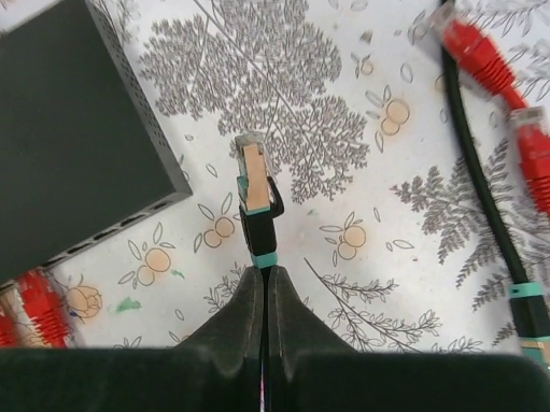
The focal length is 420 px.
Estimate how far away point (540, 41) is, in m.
0.18
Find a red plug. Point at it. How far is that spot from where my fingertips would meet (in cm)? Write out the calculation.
Where the fingertips would meet: pixel (267, 277), depth ≈ 14.9 cm
Red plug: pixel (40, 298), depth ≈ 19.4 cm
Ahead = object depth − fingertip depth = 19.4 − 14.9 = 4.5 cm
Right of the fingertips ≈ -10.6 cm
Down from the fingertips ≈ 1.6 cm
Distance = √(ahead² + right² + down²) = √(4.5² + (-10.6)² + 1.6²) = 11.6 cm
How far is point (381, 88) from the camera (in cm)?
19.3
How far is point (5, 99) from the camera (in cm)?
18.7
